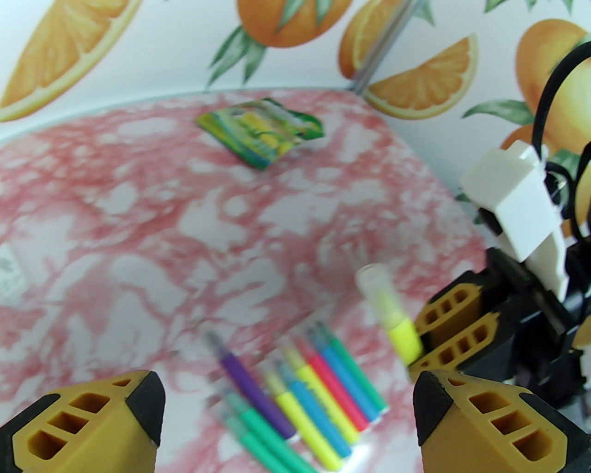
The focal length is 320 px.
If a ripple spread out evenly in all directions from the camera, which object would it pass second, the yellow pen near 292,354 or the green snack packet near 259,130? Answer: the green snack packet
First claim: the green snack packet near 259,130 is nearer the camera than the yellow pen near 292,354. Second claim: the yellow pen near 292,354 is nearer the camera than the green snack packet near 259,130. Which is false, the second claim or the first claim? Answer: the first claim
